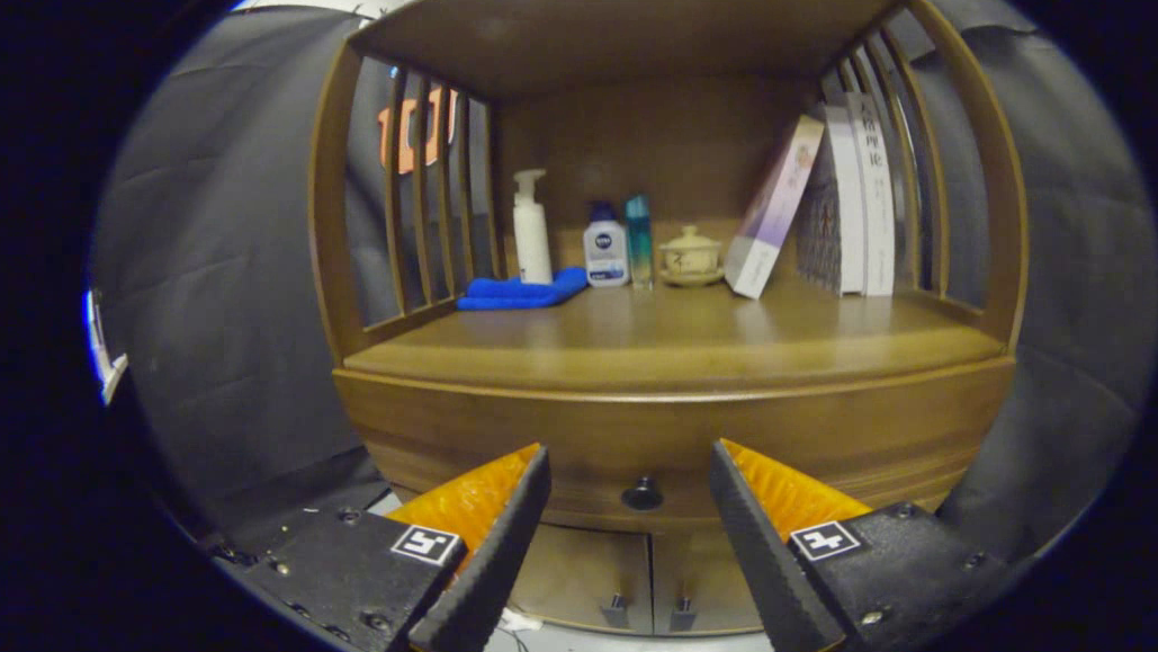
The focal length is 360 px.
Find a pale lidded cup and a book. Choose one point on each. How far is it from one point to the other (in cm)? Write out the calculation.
Pale lidded cup: pixel (691, 256), depth ≈ 45.0 cm
Book: pixel (774, 206), depth ≈ 34.6 cm
Offset in the image plane ≈ 8.8 cm
Depth offset = 45.0 − 34.6 = 10.4 cm
Total distance = √(offset in the image plane² + depth offset²) = √(8.8² + 10.4²) = 13.6 cm
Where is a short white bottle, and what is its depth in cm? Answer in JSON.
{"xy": [606, 247], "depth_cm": 50.7}
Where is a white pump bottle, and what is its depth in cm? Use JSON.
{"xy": [531, 229], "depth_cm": 47.5}
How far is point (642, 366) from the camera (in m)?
0.226
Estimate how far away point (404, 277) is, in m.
0.338
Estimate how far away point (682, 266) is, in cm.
45.7
